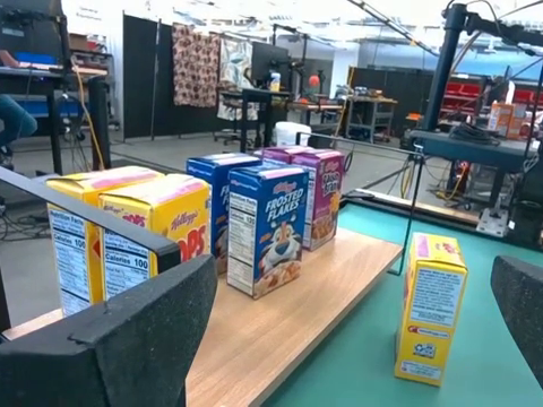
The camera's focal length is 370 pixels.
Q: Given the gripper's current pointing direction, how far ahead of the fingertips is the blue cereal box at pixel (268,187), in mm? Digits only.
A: 219
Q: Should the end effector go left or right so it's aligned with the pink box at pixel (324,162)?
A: left
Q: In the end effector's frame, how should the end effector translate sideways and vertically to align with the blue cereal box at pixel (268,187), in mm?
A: 60 left and 40 down
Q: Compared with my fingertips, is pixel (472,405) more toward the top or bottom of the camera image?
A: bottom
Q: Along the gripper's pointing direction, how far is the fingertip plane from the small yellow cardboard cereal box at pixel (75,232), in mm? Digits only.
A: 122
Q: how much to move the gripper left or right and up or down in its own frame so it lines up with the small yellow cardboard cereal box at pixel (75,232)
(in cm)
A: 17.4 left and 4.2 down
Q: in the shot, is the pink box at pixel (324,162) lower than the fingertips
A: no
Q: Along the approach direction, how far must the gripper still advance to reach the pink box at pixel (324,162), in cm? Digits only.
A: 34.6
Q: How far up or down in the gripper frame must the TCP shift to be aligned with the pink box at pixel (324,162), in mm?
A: 47 down
